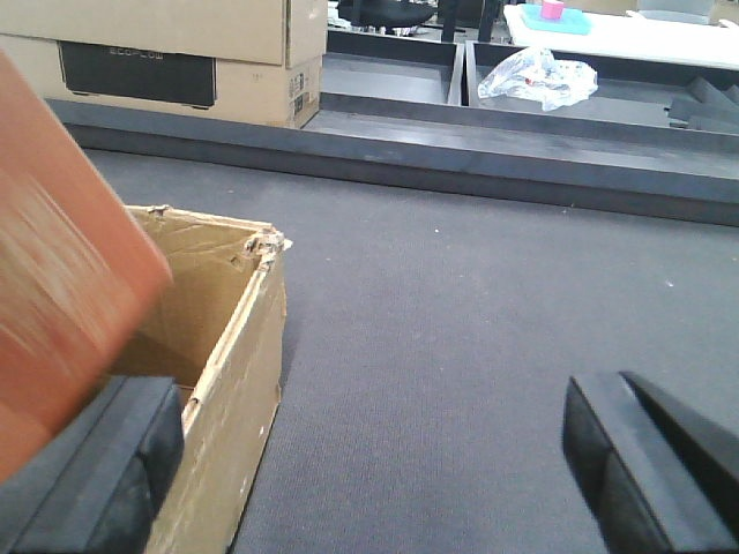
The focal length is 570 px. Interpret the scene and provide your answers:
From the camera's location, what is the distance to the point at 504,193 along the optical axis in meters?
0.91

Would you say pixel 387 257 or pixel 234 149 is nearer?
pixel 387 257

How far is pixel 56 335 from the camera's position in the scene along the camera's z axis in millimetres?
218

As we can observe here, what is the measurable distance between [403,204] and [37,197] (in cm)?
68.4

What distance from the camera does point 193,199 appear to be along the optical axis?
84.9cm

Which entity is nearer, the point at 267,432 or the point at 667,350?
the point at 267,432

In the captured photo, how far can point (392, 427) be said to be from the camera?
52.7 centimetres

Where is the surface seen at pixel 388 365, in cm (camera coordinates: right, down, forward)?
(2.0, 11.0, 59.3)

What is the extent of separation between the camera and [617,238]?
830 millimetres

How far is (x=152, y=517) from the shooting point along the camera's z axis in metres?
0.10

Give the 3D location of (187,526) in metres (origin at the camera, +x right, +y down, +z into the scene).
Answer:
(-0.097, 0.143, 0.307)

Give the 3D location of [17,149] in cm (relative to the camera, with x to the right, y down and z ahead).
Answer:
(-13.2, -4.2, 21.6)

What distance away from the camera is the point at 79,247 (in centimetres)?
24.1

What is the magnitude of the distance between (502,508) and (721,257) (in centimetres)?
55.0

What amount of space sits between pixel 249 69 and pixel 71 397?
0.74 m

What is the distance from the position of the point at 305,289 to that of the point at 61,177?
1.517ft

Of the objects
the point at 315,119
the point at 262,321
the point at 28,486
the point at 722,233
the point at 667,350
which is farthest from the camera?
the point at 315,119

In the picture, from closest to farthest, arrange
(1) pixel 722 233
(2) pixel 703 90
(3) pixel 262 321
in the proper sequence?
(3) pixel 262 321 < (1) pixel 722 233 < (2) pixel 703 90

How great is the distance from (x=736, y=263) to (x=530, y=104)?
0.83 meters

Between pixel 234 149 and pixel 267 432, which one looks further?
pixel 234 149

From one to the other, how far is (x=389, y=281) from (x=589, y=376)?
608 mm

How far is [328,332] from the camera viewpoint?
62.9 centimetres

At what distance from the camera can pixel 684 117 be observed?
1385 millimetres
